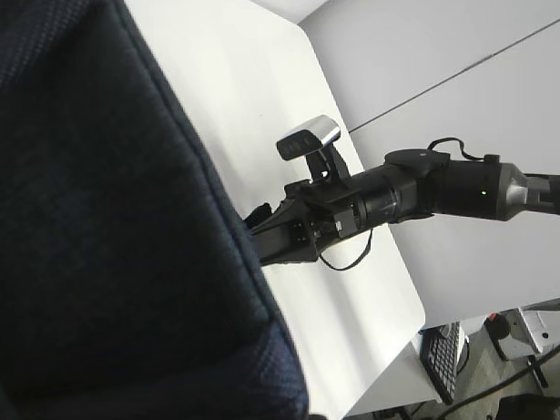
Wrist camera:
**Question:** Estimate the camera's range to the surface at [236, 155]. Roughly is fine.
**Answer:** Close to 52 cm.

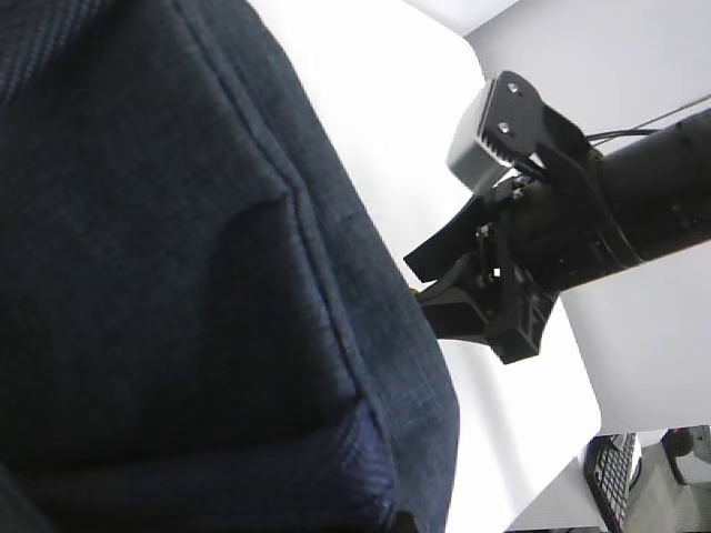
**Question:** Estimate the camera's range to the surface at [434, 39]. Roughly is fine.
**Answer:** Close to 76 cm.

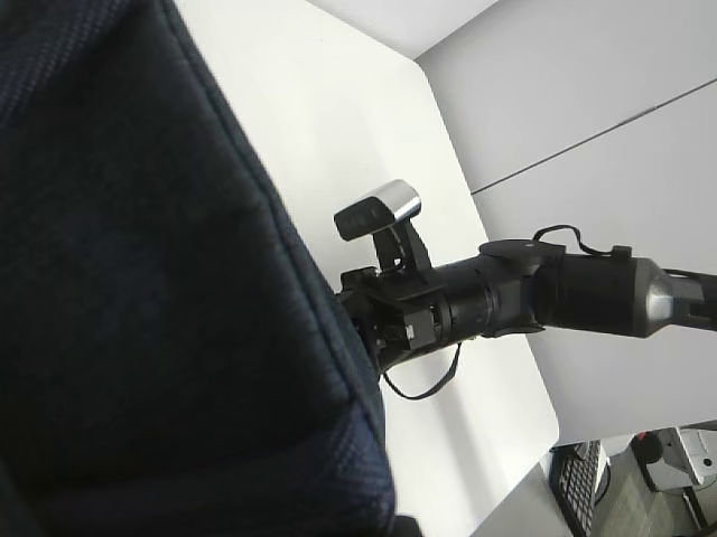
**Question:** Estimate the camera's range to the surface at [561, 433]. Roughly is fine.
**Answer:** Close to 83 cm.

